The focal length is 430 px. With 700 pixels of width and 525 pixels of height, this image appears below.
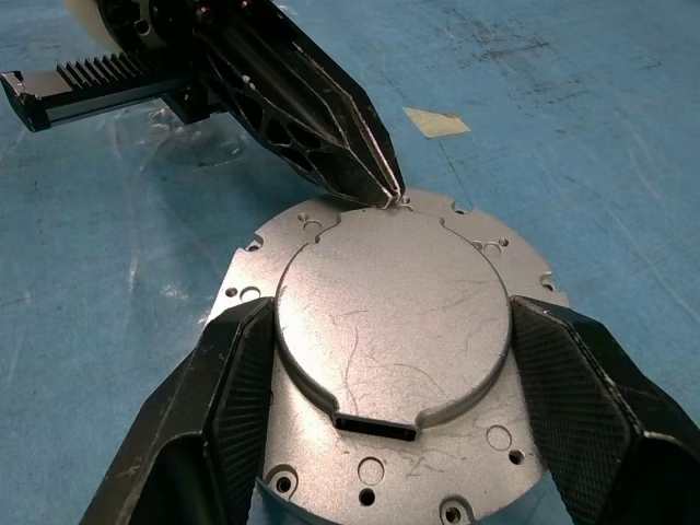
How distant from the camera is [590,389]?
0.067 meters

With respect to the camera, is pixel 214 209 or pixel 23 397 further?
pixel 214 209

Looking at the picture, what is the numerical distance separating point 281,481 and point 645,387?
0.211 ft

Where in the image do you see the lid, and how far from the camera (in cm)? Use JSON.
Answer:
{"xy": [394, 300], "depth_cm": 9.7}

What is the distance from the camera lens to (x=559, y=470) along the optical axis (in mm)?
77

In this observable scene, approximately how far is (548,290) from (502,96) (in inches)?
6.25

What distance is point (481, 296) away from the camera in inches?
3.84

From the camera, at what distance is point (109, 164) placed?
19.2cm

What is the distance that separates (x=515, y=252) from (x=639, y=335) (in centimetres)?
6.9

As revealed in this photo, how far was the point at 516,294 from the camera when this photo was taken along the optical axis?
104 millimetres

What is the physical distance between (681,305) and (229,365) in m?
0.163

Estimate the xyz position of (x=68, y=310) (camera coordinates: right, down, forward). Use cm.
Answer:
(-9.6, 1.6, 14.7)

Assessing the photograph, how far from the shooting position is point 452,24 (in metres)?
0.279

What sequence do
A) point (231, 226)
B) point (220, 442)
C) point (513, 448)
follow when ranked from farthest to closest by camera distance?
point (231, 226) → point (513, 448) → point (220, 442)

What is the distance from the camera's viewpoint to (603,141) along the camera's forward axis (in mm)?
210

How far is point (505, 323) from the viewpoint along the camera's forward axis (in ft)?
0.307

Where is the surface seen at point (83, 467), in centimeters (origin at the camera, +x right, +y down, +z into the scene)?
(-7.3, 5.7, 11.7)

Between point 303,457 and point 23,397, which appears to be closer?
point 303,457
